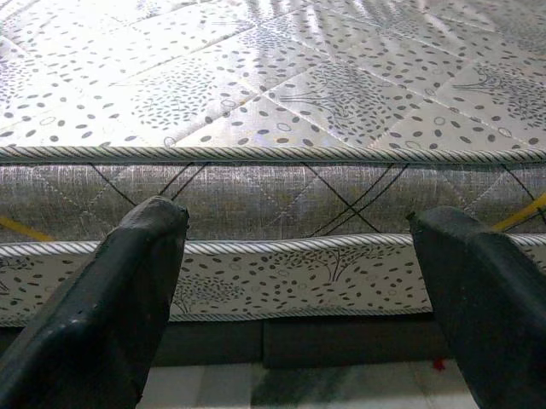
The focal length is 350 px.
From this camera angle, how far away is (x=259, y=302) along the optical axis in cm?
33.9

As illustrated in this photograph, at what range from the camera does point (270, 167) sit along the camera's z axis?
0.241 metres

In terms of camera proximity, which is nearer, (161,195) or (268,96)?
(161,195)

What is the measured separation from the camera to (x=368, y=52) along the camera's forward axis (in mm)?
350

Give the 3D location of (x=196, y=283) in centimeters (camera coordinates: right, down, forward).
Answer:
(-6.7, 7.2, 30.5)

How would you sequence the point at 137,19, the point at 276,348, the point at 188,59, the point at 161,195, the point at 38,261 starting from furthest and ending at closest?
the point at 276,348 > the point at 137,19 > the point at 188,59 > the point at 38,261 > the point at 161,195

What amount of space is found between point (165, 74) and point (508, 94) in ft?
0.994

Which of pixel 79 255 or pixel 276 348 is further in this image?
pixel 276 348

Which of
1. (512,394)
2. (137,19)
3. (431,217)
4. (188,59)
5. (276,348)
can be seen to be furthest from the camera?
(276,348)

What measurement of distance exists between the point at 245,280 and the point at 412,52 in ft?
0.921

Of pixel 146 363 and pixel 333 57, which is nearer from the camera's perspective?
pixel 146 363

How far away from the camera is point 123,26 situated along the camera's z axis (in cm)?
36.9

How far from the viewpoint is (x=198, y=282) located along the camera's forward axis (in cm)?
30.3

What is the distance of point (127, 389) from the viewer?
65 millimetres

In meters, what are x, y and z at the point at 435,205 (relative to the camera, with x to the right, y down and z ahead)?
(0.120, 0.003, 0.259)

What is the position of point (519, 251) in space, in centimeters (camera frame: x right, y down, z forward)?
(4.7, 1.0, 6.6)

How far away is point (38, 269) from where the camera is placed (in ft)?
0.905

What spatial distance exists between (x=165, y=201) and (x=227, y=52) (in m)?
0.281

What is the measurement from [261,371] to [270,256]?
335 millimetres

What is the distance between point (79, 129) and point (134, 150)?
0.054m

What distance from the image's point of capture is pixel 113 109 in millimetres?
270

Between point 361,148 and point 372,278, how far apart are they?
5.16 inches

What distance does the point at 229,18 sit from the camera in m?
0.392
